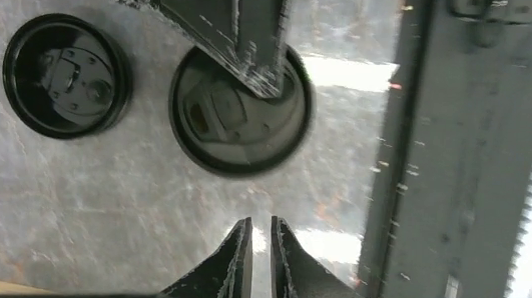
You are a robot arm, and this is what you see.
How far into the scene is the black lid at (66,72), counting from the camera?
29.6 centimeters
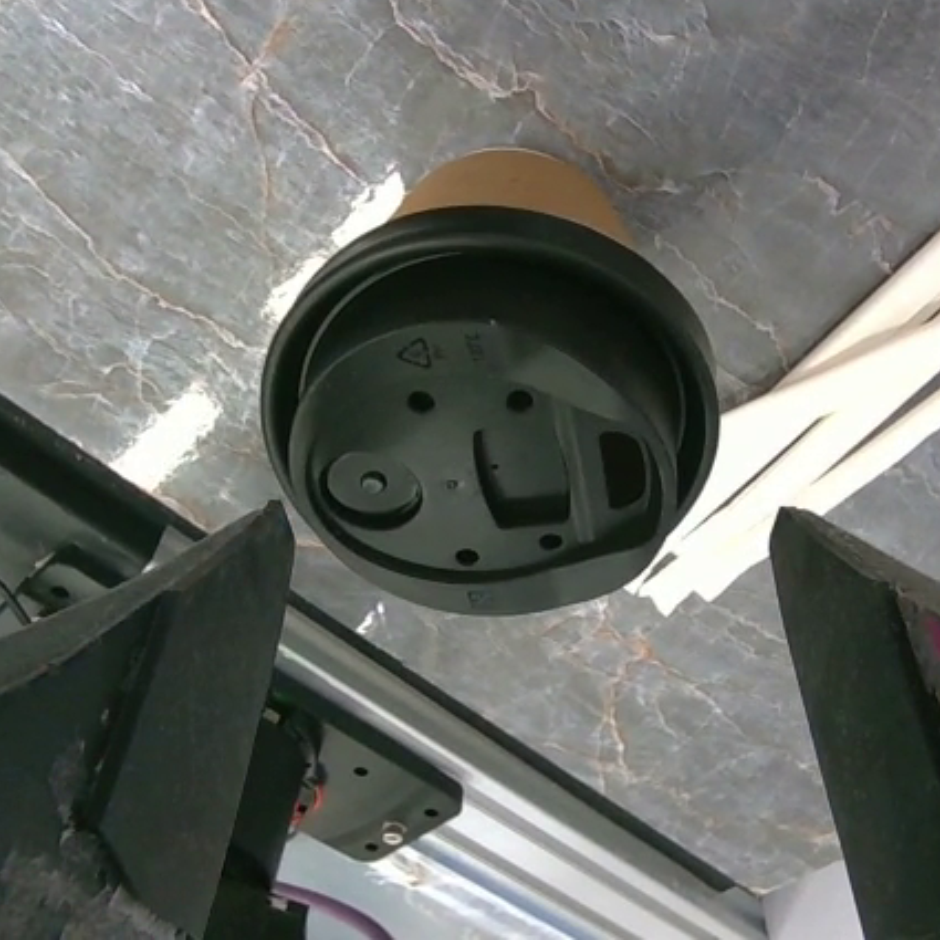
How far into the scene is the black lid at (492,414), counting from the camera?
14.9 centimeters
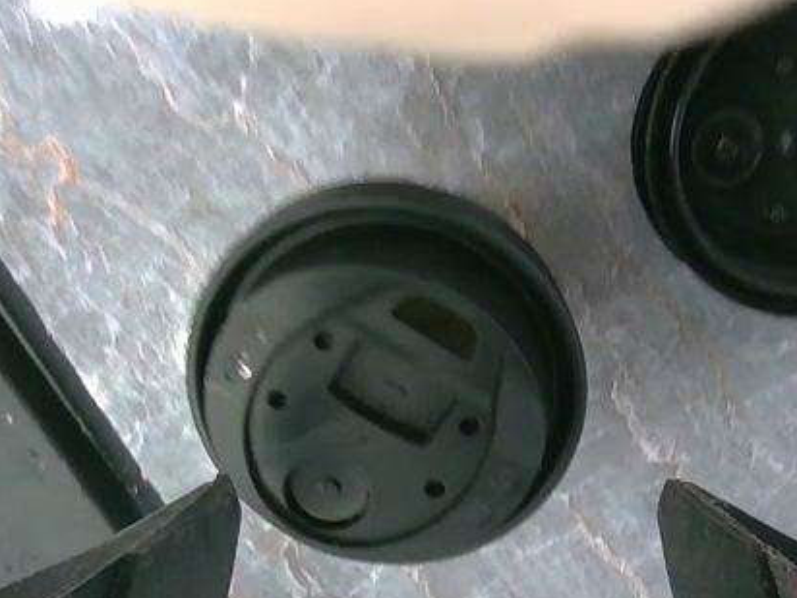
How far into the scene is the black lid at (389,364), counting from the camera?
14.9 centimeters
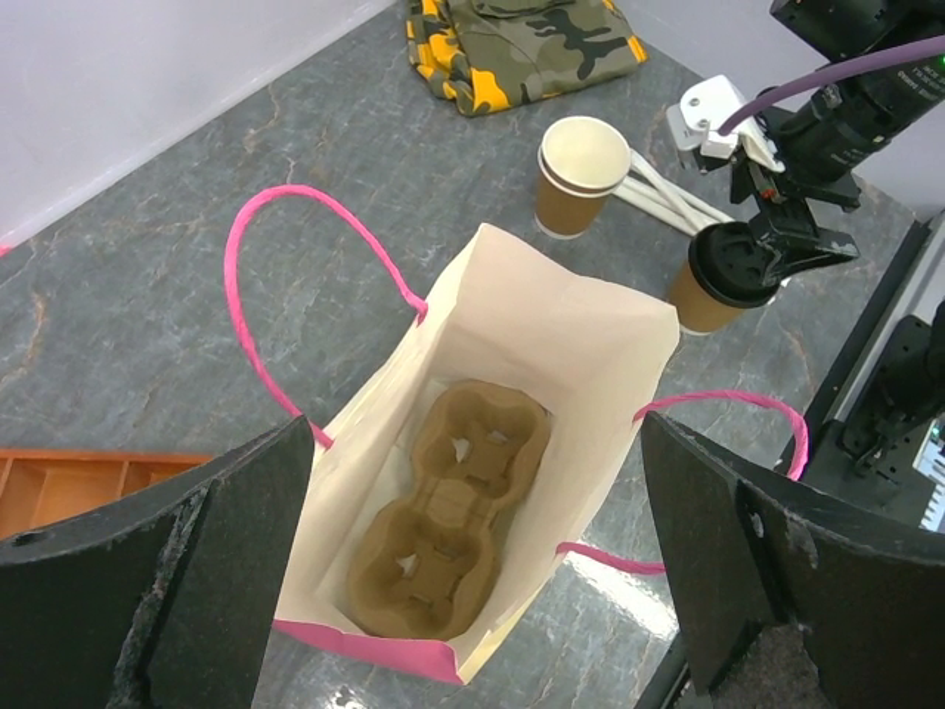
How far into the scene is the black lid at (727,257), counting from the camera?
52.2 centimeters
